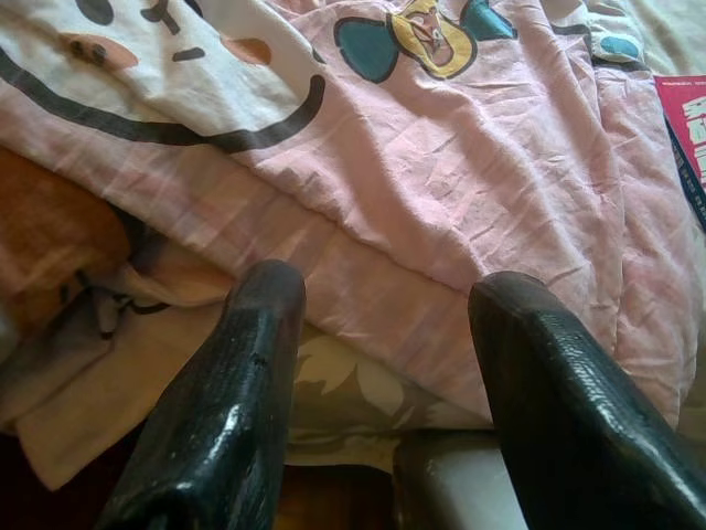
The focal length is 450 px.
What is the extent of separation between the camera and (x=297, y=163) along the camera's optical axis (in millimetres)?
228

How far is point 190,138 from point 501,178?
6.94 inches

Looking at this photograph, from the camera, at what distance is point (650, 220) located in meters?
0.258

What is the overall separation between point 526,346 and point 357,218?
0.169m

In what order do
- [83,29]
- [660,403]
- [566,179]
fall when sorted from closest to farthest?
[83,29]
[660,403]
[566,179]

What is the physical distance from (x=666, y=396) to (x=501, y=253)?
112 millimetres

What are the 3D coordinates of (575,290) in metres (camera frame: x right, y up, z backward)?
(0.120, -0.013, -0.242)

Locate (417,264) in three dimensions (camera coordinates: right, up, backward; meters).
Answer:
(0.033, 0.002, -0.236)

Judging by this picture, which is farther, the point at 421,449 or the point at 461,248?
the point at 421,449

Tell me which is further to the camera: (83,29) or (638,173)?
(638,173)

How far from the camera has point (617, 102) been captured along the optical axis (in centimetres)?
30.2

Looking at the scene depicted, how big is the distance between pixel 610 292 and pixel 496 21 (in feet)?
0.728

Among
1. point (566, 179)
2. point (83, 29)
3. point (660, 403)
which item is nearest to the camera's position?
point (83, 29)

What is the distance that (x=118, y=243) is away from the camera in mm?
207

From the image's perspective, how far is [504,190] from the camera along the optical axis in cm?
26.5

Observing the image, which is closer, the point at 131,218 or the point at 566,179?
the point at 131,218

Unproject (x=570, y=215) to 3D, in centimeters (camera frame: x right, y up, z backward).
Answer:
(12.6, 3.0, -25.9)

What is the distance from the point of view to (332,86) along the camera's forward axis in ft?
0.812

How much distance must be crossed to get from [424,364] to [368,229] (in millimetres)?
80

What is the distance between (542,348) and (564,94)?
29.6 cm

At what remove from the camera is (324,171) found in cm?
23.4

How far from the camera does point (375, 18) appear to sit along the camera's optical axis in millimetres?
310

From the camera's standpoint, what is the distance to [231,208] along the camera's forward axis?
0.716ft
